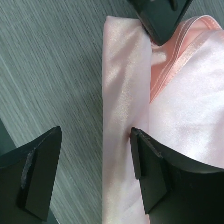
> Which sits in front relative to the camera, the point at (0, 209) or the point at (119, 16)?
point at (0, 209)
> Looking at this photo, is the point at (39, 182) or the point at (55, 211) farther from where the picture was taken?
point at (55, 211)
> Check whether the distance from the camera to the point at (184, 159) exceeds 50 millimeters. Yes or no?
yes
